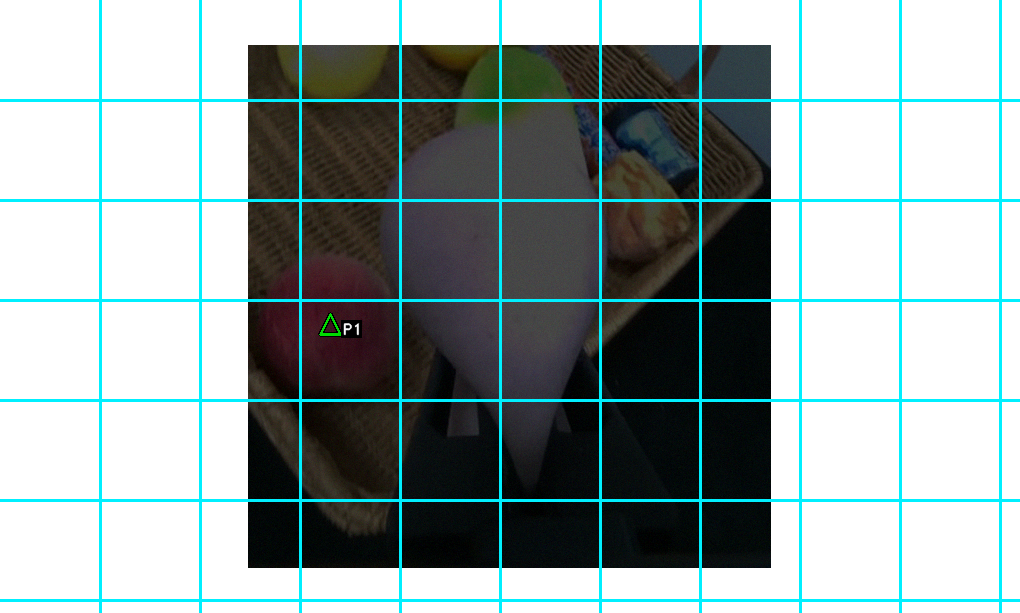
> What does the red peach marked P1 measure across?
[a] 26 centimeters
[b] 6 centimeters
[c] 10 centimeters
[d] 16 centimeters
b
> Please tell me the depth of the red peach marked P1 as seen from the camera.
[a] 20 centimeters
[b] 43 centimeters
a
